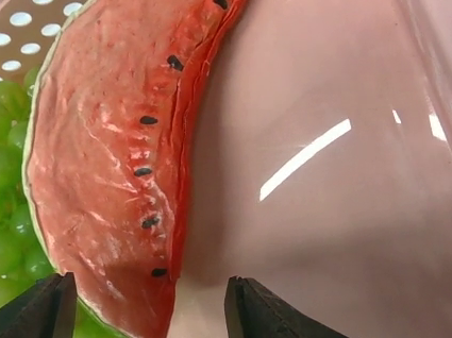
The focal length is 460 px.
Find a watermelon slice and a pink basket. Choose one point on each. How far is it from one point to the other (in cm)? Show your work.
Watermelon slice: pixel (120, 79), depth ~ 16.1 cm
Pink basket: pixel (377, 203), depth ~ 15.0 cm
Offset in the image plane ~ 9.5 cm
Depth offset = 16.1 - 15.0 = 1.1 cm
Straight-line distance = sqrt(offset in the image plane**2 + depth offset**2) = sqrt(9.5**2 + 1.1**2) = 9.6 cm
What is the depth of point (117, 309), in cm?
16.1
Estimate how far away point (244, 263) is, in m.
0.18
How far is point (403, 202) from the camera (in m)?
0.15
